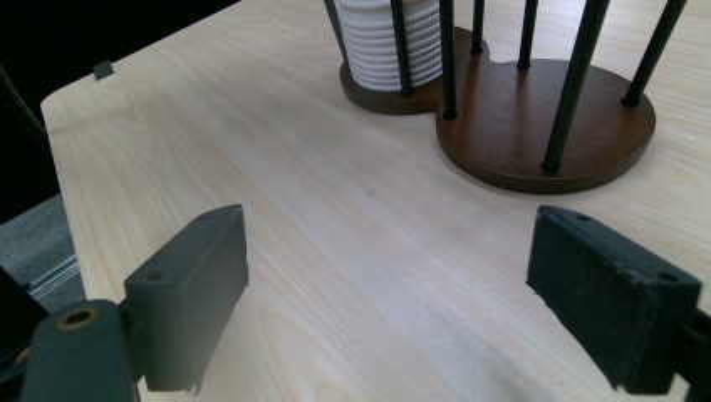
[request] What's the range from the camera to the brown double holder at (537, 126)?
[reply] 7.5 in
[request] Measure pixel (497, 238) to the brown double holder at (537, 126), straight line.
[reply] 2.8 in
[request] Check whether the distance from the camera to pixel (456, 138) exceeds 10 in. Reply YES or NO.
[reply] NO
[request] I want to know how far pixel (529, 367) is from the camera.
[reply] 5.0 in
